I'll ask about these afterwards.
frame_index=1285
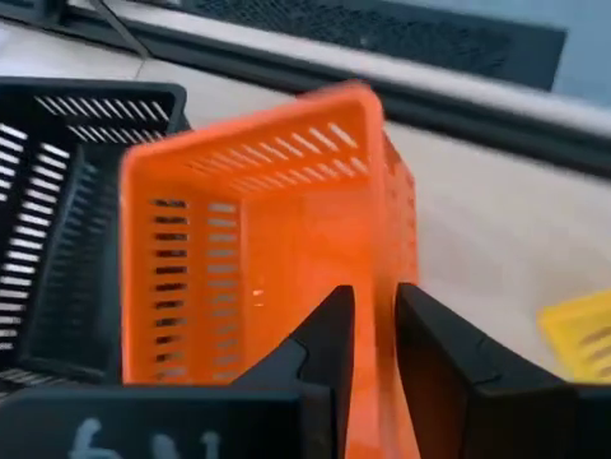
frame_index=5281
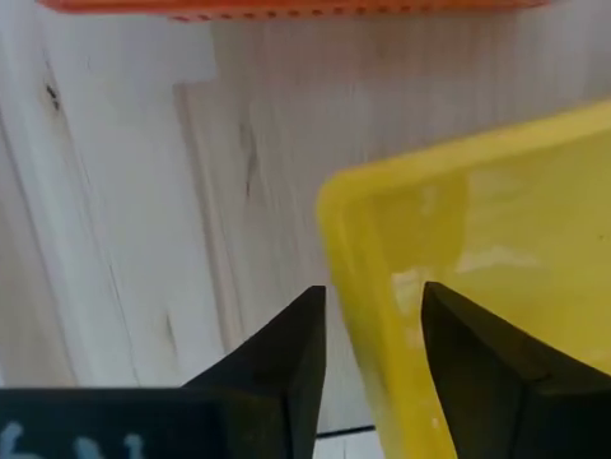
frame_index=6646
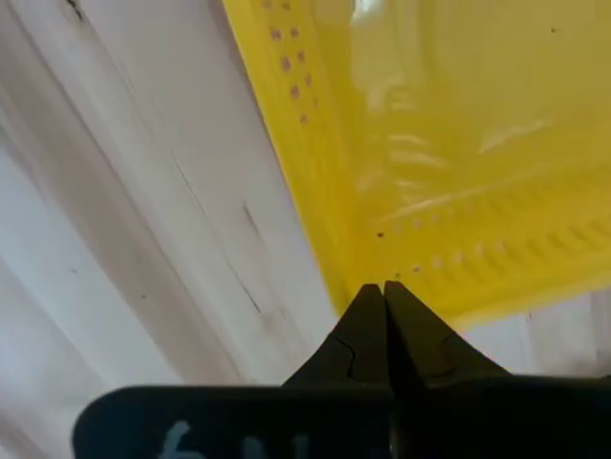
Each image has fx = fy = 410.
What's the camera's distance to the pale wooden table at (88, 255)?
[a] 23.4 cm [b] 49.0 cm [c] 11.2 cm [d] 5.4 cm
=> a
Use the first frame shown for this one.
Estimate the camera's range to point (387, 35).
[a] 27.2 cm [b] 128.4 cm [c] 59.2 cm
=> c
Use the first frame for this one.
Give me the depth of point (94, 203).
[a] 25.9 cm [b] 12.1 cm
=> a
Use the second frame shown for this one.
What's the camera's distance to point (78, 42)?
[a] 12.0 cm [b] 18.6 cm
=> b
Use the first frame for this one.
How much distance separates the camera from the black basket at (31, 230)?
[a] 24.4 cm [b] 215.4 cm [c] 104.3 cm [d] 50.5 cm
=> a
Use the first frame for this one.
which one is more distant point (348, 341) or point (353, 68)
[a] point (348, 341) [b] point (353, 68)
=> b
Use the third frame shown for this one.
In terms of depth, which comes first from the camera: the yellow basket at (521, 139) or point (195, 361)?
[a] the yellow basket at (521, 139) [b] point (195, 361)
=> a
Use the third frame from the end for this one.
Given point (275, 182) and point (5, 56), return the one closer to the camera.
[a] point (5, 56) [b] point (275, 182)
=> b
